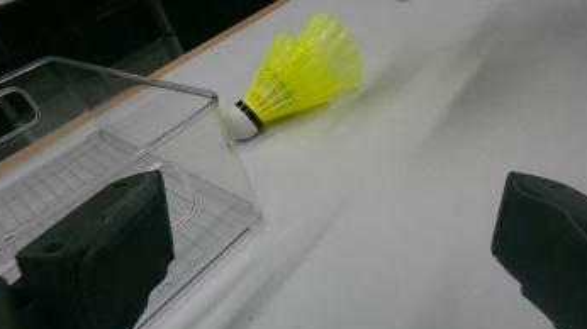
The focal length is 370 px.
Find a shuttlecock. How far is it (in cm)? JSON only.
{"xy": [311, 66], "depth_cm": 28.1}
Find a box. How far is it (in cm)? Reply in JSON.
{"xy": [80, 124], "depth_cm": 34.9}
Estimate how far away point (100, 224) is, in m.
0.071
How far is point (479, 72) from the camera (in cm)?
29.1
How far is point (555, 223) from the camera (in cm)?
7.3
